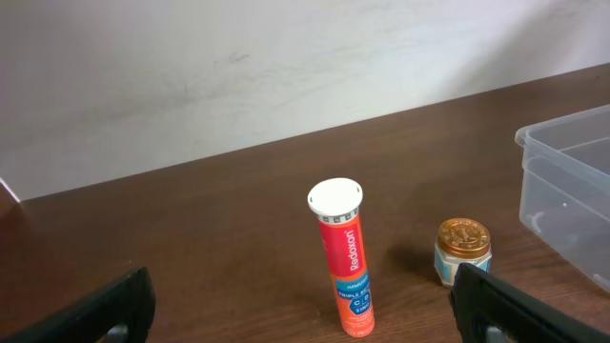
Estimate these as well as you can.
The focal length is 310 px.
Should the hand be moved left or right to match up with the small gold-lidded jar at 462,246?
Easy: right.
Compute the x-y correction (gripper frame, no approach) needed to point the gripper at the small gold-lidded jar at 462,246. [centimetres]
Go 12.2 centimetres to the right and 8.5 centimetres down.
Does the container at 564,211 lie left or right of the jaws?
Right, as far as I can tell.
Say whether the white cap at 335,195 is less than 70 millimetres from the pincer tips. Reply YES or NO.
NO
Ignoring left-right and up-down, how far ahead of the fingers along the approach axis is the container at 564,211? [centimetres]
Looks like 14.3 centimetres.
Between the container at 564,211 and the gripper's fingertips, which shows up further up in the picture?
The container at 564,211 is further up in the picture.
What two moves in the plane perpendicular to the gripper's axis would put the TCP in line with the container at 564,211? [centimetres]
Aligning the claw with the container at 564,211 in the gripper frame takes 21.4 centimetres to the right and 6.8 centimetres down.
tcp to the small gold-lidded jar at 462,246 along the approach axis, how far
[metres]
Something like 0.119 metres.
